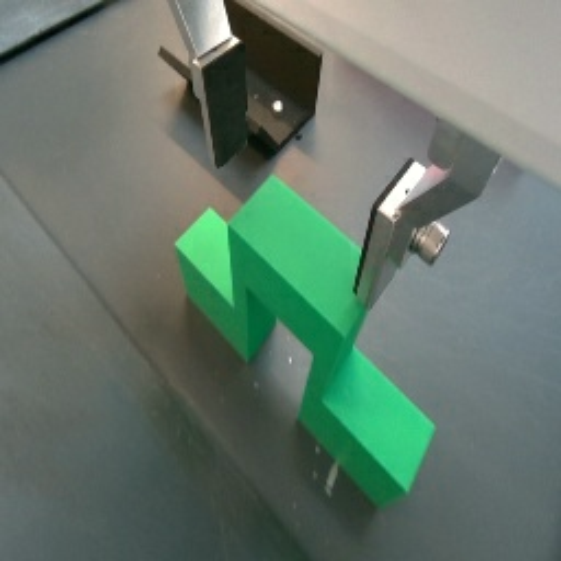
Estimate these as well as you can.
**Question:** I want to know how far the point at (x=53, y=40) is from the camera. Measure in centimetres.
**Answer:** about 36.8 cm

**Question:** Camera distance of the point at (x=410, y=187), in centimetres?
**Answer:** about 10.5 cm

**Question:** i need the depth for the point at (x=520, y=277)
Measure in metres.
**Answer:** about 0.267 m

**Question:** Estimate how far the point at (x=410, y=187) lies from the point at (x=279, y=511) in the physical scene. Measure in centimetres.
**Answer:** about 15.3 cm

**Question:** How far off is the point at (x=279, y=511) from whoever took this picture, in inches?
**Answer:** about 7.6 in

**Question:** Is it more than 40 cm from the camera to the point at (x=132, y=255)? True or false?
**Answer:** false

